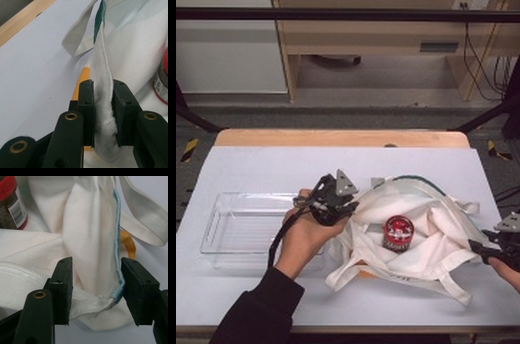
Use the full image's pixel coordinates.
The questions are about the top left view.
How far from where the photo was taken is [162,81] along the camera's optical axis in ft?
0.567

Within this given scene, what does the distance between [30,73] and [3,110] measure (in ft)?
0.249

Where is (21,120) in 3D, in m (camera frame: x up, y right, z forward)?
(-0.054, -0.094, 0.229)

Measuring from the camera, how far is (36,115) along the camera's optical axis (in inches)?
8.96

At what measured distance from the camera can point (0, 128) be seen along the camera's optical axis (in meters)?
0.229

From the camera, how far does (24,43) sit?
31.0 centimetres

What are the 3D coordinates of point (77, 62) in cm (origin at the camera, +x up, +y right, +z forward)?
(3.7, -1.0, 26.0)

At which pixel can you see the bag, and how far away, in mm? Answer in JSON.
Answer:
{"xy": [133, 45], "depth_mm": 170}

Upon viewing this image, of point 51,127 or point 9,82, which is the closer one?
point 51,127

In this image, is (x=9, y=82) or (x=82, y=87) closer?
(x=82, y=87)

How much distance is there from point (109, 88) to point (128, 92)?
11 millimetres

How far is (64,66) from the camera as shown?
26.2 cm

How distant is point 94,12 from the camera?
31.2 centimetres

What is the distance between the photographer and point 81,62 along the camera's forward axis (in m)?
0.259

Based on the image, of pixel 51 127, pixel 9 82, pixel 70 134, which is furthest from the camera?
pixel 9 82

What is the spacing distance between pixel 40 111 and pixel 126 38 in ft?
0.516

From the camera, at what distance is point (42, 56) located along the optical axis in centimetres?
28.4

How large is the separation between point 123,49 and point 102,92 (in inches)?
3.69
